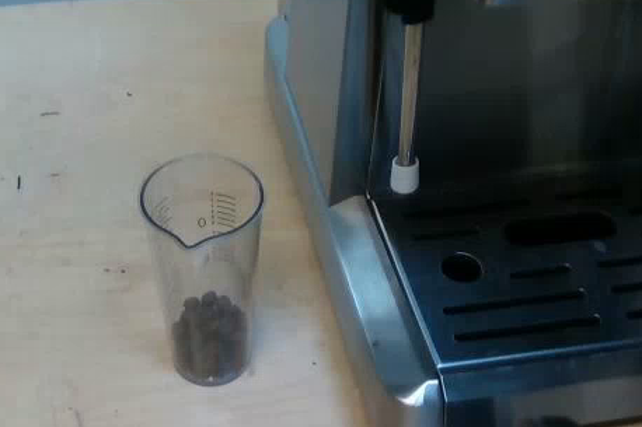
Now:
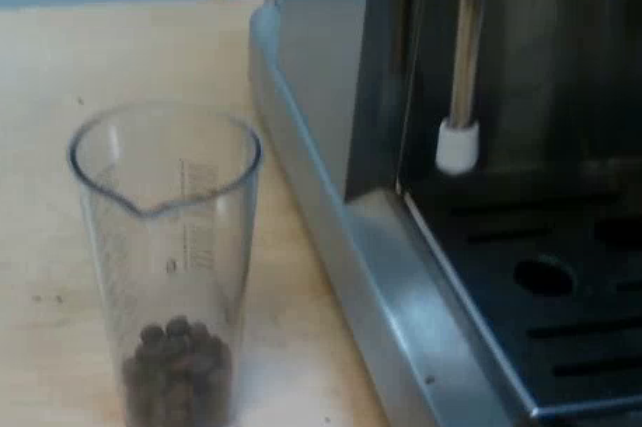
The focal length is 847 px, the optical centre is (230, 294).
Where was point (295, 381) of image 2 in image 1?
[293, 333]
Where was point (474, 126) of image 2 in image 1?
[415, 163]
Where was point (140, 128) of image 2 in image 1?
[183, 175]
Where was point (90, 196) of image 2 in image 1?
[153, 231]
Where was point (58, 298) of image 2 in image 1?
[122, 270]
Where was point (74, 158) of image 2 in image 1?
[142, 202]
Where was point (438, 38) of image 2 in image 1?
[392, 99]
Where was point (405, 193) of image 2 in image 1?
[372, 201]
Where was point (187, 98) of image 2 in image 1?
[215, 92]
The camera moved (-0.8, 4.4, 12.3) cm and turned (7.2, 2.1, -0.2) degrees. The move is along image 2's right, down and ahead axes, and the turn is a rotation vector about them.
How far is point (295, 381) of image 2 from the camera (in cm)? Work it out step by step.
Match in image 1: (293, 333)
Lens distortion: small
Without the rotation = (293, 333) rotated by (-7.2, -2.1, 0.2) degrees = (262, 441)
Disparity in y = 441 - 381 = 60 px
Pixels from centre = 441 - 294 = 147 px
Depth = (focal length × move down - pixels from centre × move ahead) / disparity = (847 × 4.4 - 147 × 12.3) / 60 = (3726.8 - 1808.1) / 60 = 1918.7 / 60 = 32.0 cm
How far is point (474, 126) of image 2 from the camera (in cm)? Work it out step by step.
Match in image 1: (415, 163)
Lens distortion: small
Without the rotation = (415, 163) rotated by (-7.2, -2.1, 0.2) degrees = (381, 272)
Disparity in y = 272 - 126 = 146 px
Pixels from centre = 272 - 294 = -22 px
Depth = (focal length × move down - pixels from centre × move ahead) / disparity = (847 × 4.4 - (-22) × 12.3) / 146 = (3726.8 - (-270.6)) / 146 = 3997.4 / 146 = 27.4 cm
